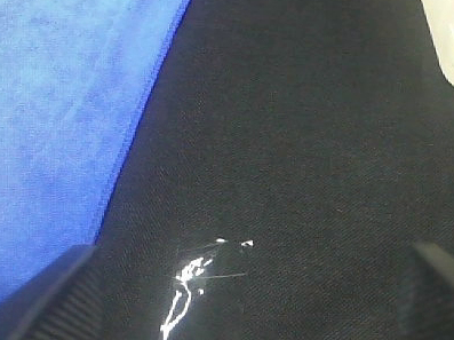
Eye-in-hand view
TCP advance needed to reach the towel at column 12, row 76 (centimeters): 30.3
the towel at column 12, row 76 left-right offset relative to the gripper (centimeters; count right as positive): -16.5
